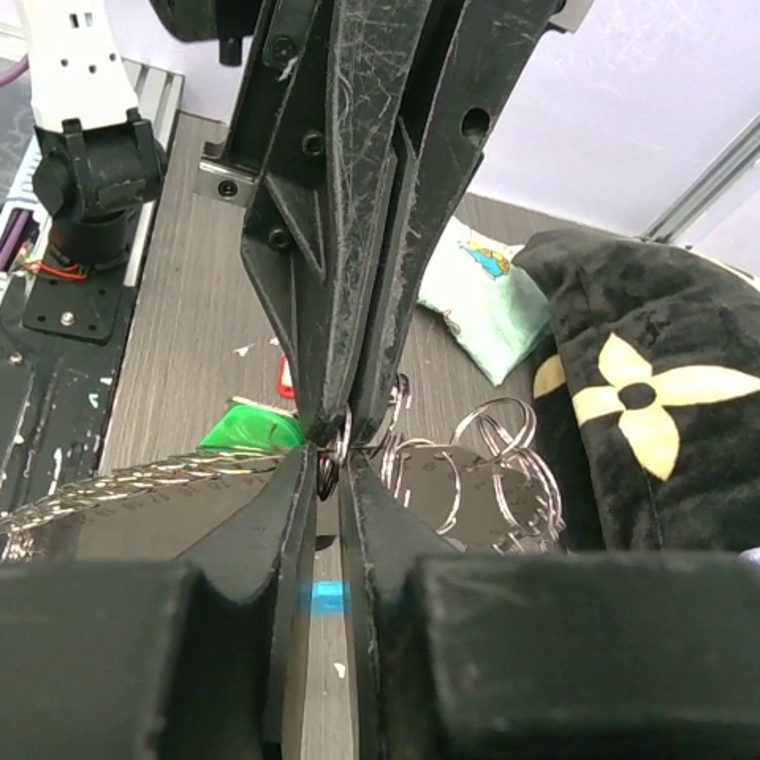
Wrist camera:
Whether the green tag at (x=252, y=426) is to the gripper's right. Write 1 for yes and 0 for no. 0
Forward gap along the approach axis between gripper tips and the green tag at (x=252, y=426)? ~1.7cm.
